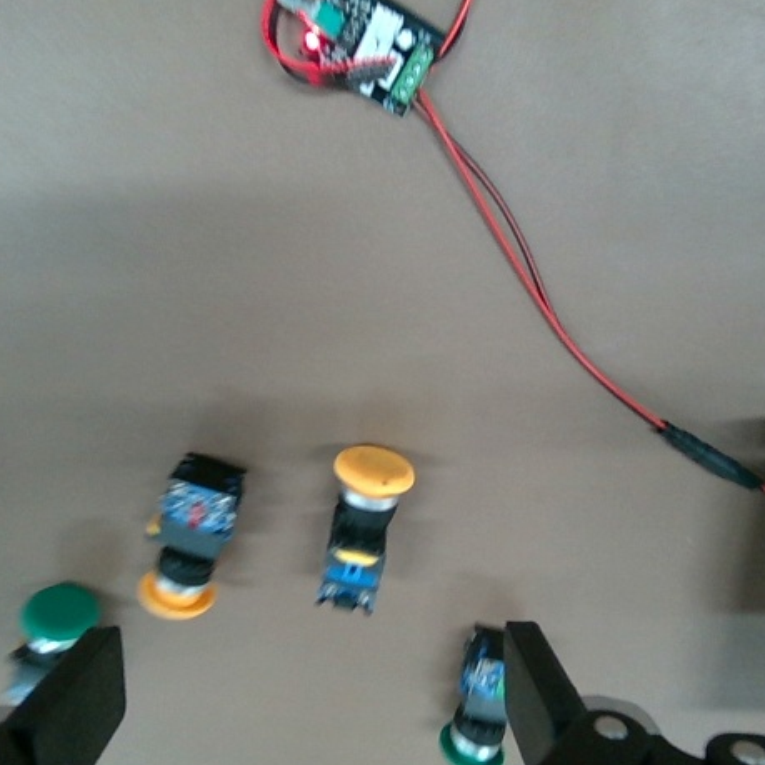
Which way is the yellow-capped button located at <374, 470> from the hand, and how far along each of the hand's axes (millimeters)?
17 mm right, 14 mm up and 142 mm forward to reach the yellow-capped button located at <374, 470>.
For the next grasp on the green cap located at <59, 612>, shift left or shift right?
Left, as far as I can tell.
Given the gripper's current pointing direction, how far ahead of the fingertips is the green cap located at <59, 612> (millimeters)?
Looks like 178 mm.
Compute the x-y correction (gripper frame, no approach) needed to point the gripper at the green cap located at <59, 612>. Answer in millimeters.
The in-plane displacement from the gripper axis to the green cap located at <59, 612> amounts to 152 mm left and 72 mm down.
